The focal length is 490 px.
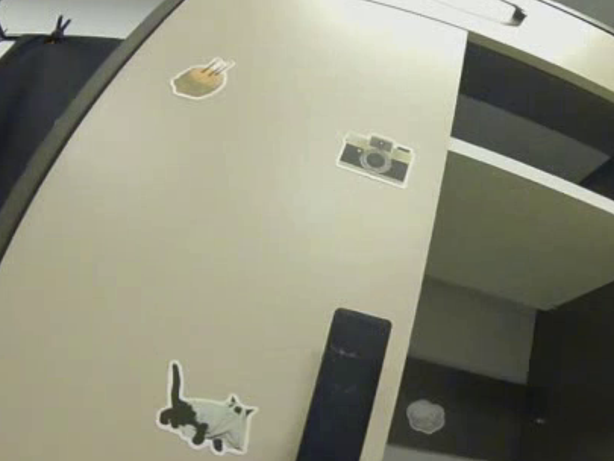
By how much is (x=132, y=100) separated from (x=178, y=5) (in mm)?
145

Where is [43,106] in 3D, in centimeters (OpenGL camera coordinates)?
(-55.2, 31.4, -88.5)

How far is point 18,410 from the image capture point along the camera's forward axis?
22.3 cm

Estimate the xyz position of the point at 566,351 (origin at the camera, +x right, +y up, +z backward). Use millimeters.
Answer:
(305, -153, -495)

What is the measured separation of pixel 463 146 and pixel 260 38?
0.19 meters

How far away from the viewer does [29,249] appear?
0.879 ft

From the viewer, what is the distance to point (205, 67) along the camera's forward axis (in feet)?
1.15

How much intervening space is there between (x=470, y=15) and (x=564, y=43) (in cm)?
11.0

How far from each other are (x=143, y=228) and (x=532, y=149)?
0.46 m

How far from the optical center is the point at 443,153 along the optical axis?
1.089 ft

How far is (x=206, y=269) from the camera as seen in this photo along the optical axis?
0.899 feet

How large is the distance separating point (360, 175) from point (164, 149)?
5.13 inches

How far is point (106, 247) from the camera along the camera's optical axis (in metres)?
0.27

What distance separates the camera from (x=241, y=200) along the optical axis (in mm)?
297

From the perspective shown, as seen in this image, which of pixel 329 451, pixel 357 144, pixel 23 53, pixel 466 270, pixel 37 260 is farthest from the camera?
pixel 23 53

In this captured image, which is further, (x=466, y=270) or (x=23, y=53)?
(x=23, y=53)

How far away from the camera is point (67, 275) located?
0.26 metres

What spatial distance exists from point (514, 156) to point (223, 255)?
16.88 inches

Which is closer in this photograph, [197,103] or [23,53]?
[197,103]

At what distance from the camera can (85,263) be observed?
26.8cm

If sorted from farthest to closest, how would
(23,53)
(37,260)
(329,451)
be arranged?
1. (23,53)
2. (37,260)
3. (329,451)

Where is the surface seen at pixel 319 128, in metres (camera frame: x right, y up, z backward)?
(0.007, 0.081, -0.331)

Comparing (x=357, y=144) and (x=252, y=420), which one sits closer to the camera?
(x=252, y=420)
